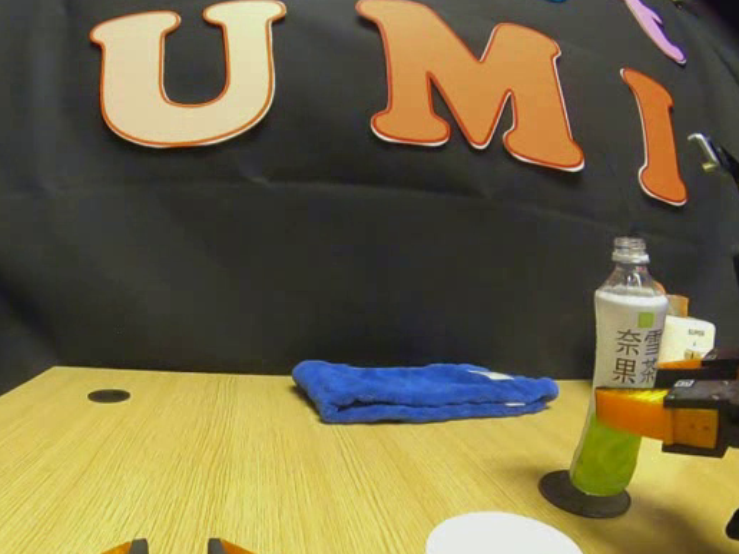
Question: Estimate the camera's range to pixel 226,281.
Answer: ~68.2 cm

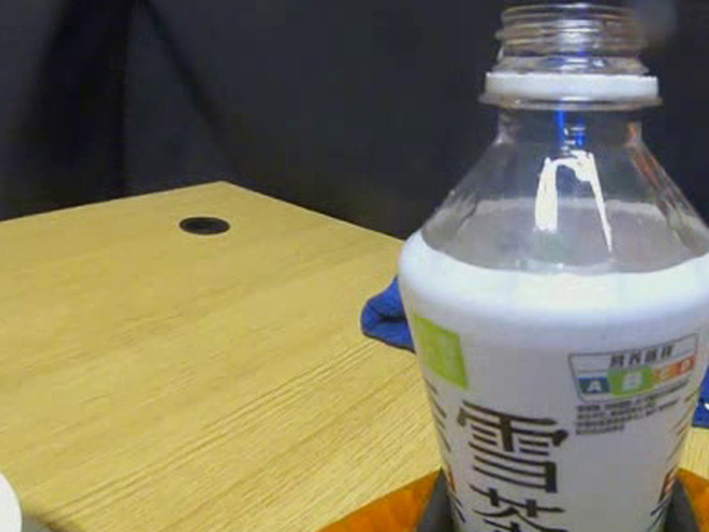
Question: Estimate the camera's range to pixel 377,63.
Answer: ~56.0 cm

